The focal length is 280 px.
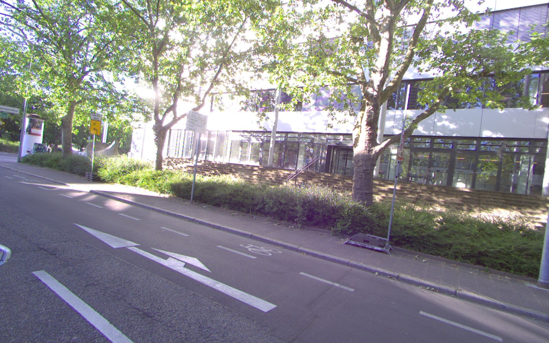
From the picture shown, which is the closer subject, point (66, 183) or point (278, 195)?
point (278, 195)

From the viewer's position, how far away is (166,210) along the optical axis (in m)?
9.55

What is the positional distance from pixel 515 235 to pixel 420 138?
17.7 m

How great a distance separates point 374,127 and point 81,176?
16664 millimetres

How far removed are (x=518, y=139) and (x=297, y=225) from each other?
15.7m

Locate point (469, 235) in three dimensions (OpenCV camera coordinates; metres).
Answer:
(4.92, 1.38, 7.19)

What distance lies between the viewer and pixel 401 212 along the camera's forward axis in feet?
28.4

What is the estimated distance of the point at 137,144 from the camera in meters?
36.1

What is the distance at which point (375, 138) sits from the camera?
28.6 ft

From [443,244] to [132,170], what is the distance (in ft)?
46.4

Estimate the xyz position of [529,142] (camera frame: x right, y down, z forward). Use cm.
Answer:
(1499, -208, 1665)

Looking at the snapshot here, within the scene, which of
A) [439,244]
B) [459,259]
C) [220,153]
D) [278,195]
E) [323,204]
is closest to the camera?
[459,259]

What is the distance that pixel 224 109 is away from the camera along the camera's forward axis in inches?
632

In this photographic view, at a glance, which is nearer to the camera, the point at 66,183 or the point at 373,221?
the point at 373,221

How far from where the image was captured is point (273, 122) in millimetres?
20504

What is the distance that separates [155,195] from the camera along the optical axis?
12604 millimetres

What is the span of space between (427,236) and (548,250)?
7.37ft

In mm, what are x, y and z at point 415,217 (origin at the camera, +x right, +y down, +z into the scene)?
(4013, 1061, 8100)

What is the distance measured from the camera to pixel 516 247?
6.53 metres

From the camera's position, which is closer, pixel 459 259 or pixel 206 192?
pixel 459 259

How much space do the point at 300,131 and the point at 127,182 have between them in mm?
14116

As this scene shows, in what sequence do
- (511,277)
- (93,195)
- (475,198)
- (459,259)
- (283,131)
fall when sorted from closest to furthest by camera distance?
(511,277) < (459,259) < (93,195) < (475,198) < (283,131)

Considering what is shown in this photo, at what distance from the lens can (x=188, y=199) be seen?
11.8 m
